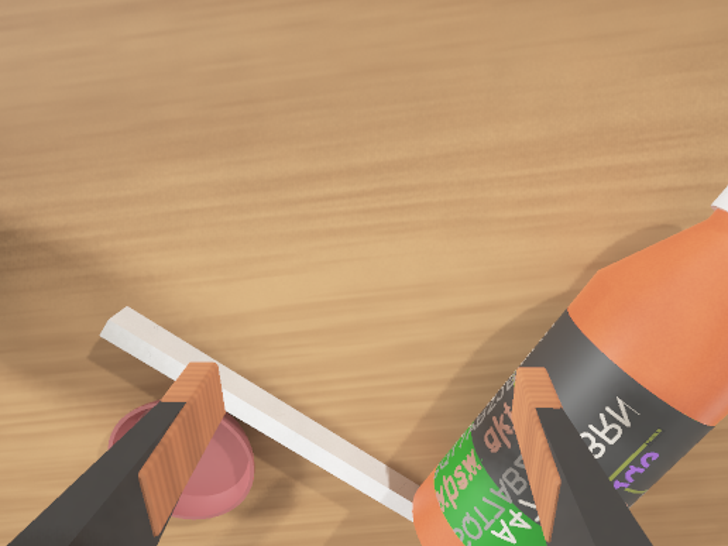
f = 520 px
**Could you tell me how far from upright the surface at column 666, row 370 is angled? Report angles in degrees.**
69°

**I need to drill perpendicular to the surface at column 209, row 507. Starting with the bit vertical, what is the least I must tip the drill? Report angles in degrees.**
69°

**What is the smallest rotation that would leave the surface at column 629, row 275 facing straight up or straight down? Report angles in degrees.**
81°

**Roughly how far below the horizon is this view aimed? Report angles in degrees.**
70°

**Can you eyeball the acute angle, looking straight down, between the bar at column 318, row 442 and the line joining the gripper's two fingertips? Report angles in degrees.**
36°

